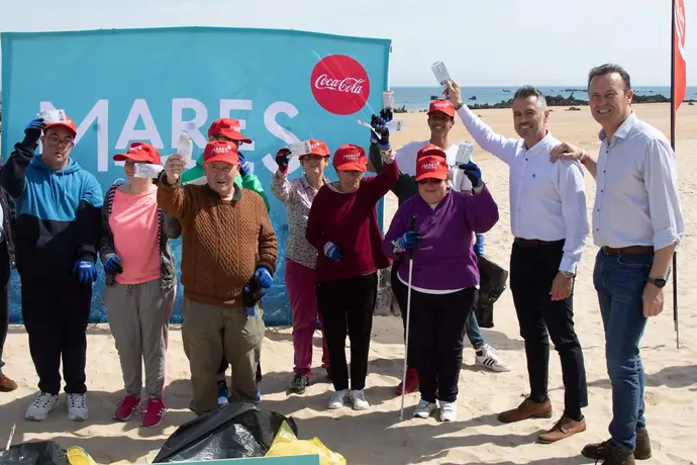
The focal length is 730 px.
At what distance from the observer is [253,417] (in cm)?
383

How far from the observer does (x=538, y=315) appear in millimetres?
4457

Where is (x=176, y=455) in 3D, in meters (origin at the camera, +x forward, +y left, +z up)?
(3.55, 0.84, -1.09)

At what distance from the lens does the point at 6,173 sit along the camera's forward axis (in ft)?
14.2

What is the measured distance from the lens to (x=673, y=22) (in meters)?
6.02

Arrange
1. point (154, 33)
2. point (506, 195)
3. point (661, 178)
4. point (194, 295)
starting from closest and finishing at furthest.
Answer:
point (661, 178) < point (194, 295) < point (154, 33) < point (506, 195)

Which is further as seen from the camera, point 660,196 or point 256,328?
point 256,328

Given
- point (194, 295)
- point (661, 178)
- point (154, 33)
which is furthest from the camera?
point (154, 33)

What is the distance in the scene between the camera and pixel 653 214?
11.7 feet

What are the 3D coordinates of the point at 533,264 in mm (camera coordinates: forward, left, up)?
(4300, -1075, -184)

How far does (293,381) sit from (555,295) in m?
2.07

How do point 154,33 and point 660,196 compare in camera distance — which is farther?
point 154,33

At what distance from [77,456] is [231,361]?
1115mm

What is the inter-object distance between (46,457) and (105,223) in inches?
61.4

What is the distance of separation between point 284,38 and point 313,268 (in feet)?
7.60

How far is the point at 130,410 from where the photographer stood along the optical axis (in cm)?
476

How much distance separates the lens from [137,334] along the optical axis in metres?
4.65

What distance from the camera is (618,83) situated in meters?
3.62

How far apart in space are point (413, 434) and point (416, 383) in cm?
67

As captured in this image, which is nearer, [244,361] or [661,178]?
[661,178]

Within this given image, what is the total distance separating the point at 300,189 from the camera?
17.1ft

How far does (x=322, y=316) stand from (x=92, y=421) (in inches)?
64.4

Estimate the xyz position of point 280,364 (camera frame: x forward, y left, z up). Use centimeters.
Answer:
(582, 55, -105)
